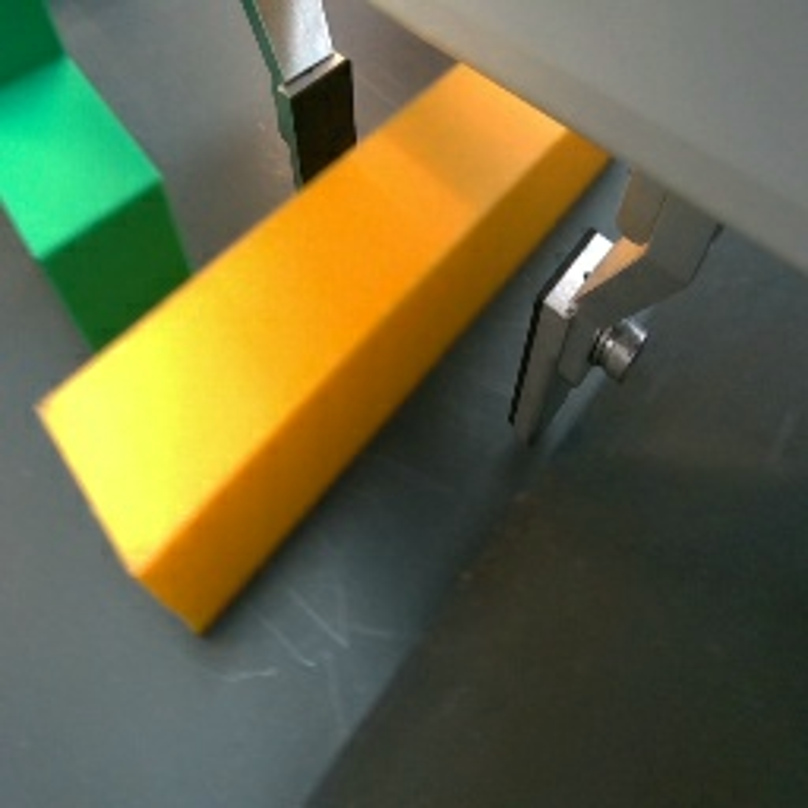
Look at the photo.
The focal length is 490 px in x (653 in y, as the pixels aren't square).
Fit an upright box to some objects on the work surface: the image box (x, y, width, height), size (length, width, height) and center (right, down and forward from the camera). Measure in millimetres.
1. yellow rectangular block: [41, 66, 565, 565], [164, 41, 37], [-3, -26, 139] mm

